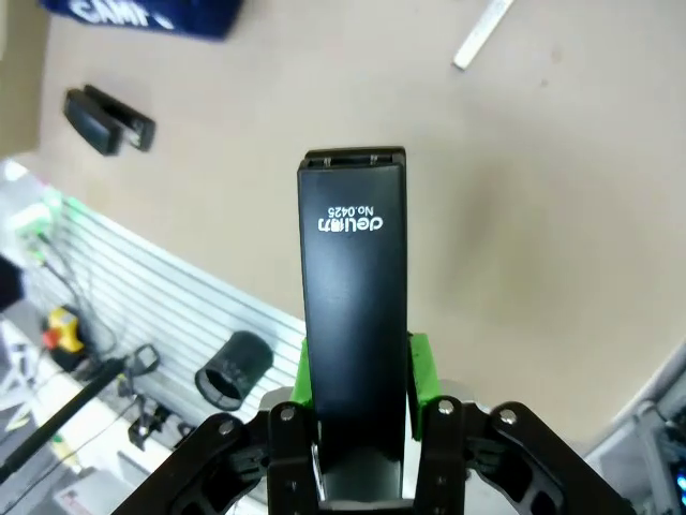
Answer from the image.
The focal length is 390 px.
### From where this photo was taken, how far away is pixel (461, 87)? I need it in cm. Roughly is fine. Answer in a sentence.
It's roughly 24 cm from the lens.

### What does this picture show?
A robot gripper with green pads holds a black stapler above a beige surface, with a smaller black stapler-like object, a dark cylinder and some cables and equipment around it.

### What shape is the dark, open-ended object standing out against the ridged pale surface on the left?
A cylinder.

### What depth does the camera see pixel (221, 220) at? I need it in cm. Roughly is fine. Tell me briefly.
About 34 cm.

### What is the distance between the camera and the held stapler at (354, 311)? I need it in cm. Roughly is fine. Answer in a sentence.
It's roughly 10 cm from the lens.

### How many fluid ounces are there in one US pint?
There are 16 US fluid ounces in one US pint.

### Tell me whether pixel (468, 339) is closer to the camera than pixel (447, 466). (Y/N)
N

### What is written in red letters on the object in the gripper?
The lettering is white: deli, No.0425.

